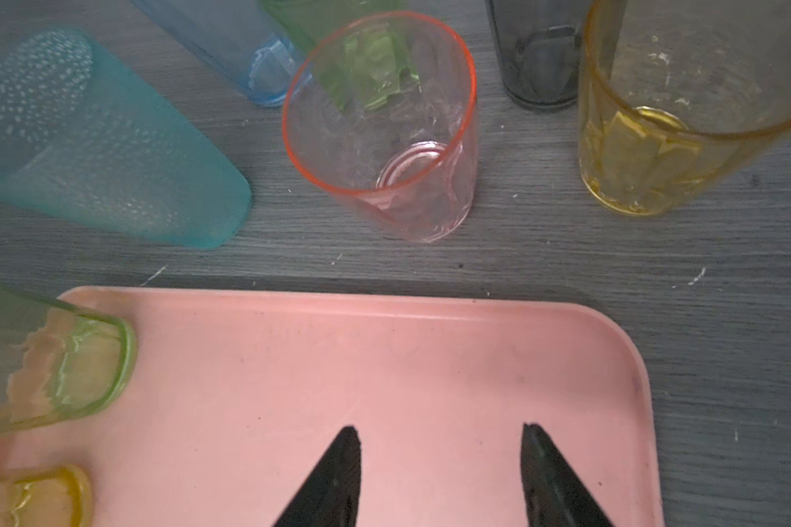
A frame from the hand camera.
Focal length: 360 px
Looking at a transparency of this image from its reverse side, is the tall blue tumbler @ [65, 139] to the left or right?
right
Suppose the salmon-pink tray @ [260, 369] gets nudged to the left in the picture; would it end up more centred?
no
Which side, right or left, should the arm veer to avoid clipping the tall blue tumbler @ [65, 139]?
right
